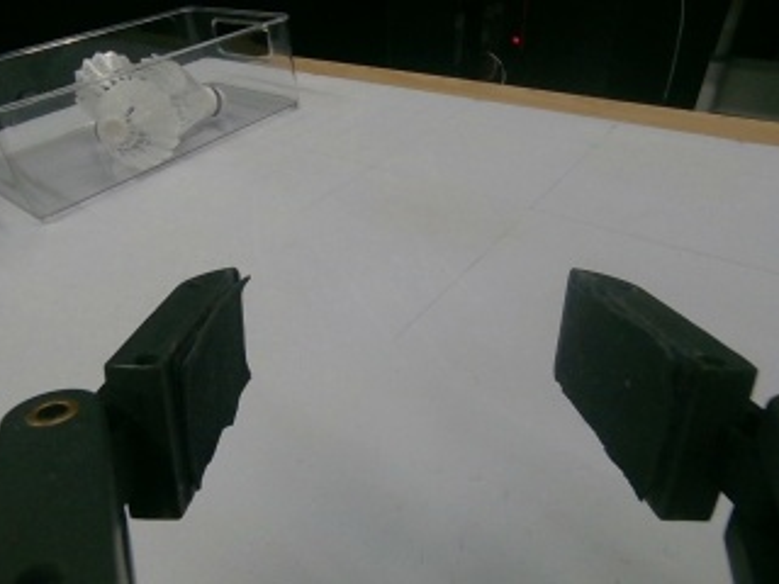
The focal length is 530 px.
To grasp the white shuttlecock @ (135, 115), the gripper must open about six centimetres.
